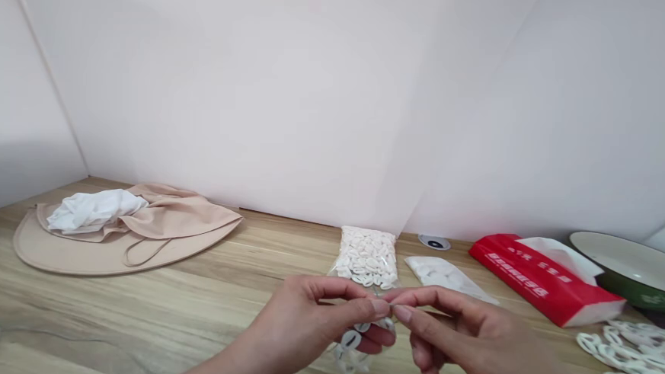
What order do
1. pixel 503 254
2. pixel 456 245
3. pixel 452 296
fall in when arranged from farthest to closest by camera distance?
pixel 456 245
pixel 503 254
pixel 452 296

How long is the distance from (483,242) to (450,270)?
4.60 inches

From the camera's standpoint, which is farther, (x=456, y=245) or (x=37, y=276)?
(x=456, y=245)

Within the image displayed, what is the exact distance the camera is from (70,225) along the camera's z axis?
1.140 ft

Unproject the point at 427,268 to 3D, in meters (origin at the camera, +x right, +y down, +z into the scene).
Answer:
(0.147, 0.172, 0.454)

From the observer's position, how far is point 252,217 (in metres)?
0.523

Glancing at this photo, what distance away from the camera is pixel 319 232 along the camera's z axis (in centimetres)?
51.1

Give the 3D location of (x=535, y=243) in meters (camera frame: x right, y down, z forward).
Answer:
(0.324, 0.116, 0.482)

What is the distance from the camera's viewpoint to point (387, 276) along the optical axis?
0.424 metres

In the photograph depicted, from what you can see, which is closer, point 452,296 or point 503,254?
point 452,296

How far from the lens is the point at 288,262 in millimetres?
419

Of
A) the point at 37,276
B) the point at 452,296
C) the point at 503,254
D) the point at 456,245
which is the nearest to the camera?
the point at 452,296

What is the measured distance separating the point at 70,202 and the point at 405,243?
64.9 centimetres

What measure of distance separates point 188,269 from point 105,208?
0.727ft

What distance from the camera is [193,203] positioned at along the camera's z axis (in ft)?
1.505

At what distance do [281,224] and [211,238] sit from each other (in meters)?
0.149

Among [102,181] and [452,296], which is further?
[102,181]

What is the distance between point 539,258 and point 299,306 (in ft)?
1.449

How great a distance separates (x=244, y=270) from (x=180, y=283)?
9.3 cm

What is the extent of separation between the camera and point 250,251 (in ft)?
1.402

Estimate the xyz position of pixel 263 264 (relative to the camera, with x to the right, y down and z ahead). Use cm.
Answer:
(-11.8, 16.9, 40.5)

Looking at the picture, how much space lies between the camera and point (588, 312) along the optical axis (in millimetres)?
410

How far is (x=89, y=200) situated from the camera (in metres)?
0.363
